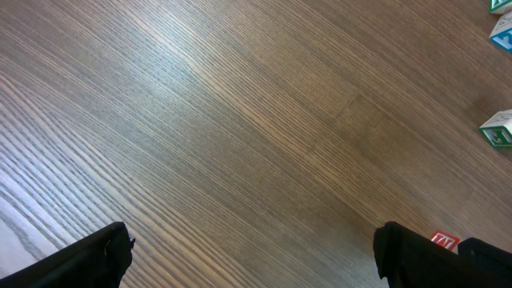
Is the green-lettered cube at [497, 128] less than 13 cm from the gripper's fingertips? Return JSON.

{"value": false}

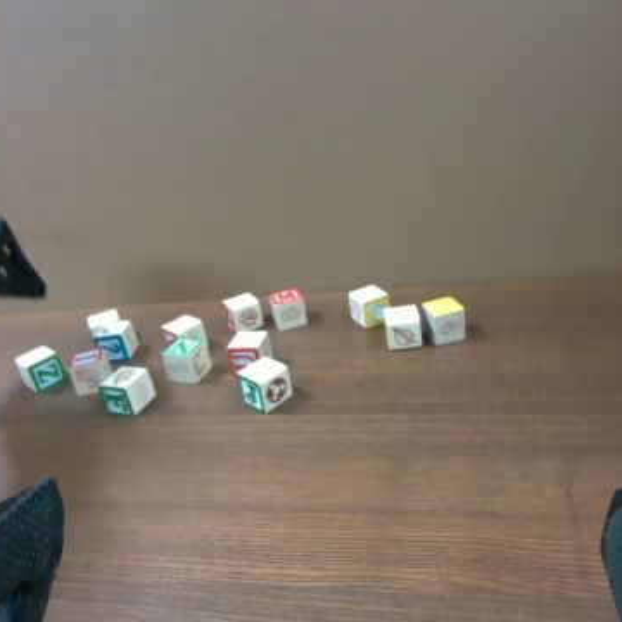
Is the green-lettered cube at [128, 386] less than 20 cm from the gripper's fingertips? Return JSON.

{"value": false}

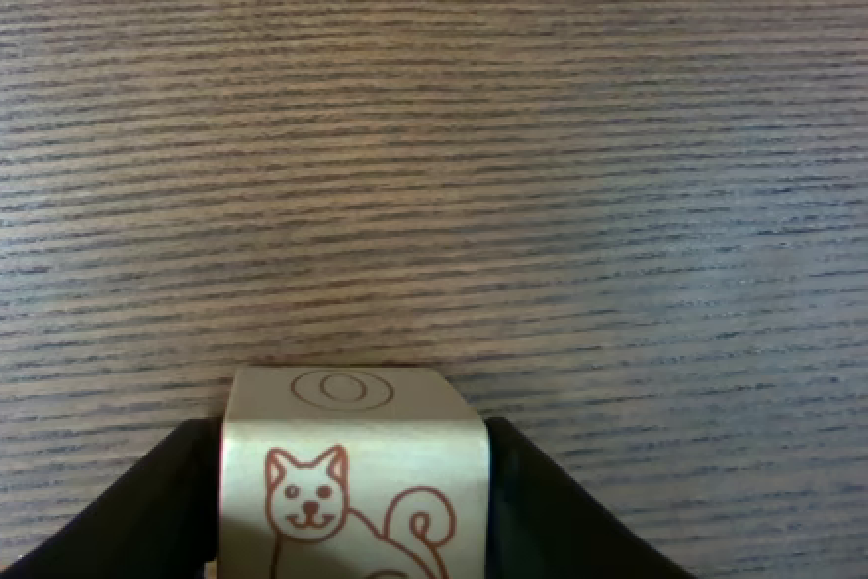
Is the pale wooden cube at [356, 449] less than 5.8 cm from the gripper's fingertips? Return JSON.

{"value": true}

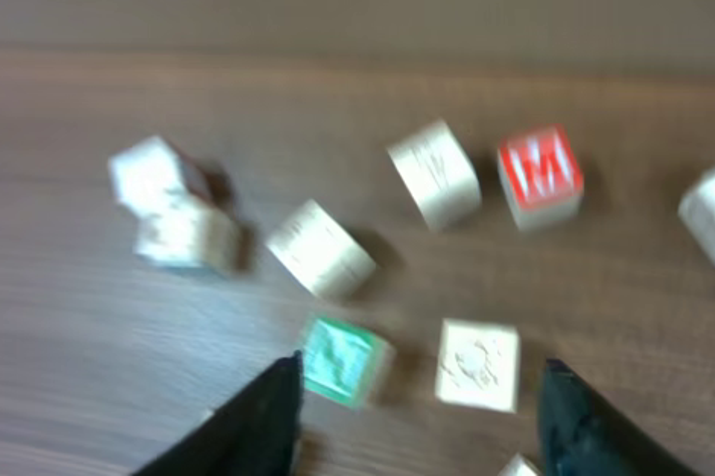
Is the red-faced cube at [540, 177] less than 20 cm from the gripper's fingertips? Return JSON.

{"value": true}

